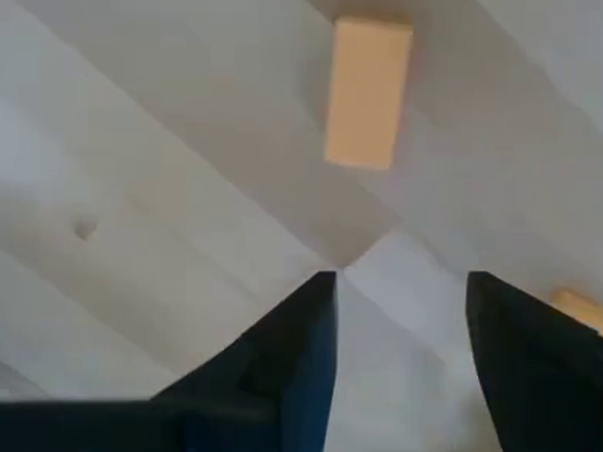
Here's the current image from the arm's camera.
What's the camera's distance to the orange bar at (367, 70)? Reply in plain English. From the viewpoint of this photo, the orange bar at (367, 70) is 19.6 centimetres away.
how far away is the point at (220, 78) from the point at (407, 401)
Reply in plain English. The 3D distance between the point at (407, 401) and the point at (220, 78) comes to 22.0 centimetres.
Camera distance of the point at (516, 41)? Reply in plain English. From the viewpoint of this photo, the point at (516, 41) is 19.1 centimetres away.
